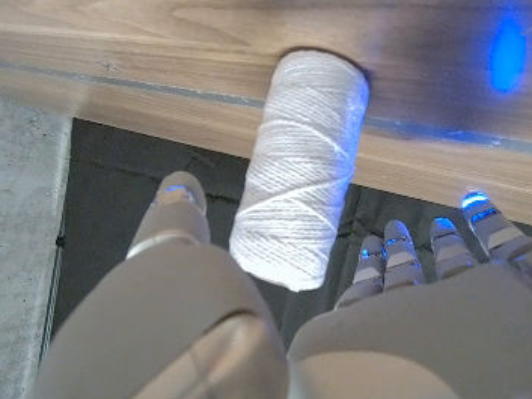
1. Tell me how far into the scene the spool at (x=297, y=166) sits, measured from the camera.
144 mm.
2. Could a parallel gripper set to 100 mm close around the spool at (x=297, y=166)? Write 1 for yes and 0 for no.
1
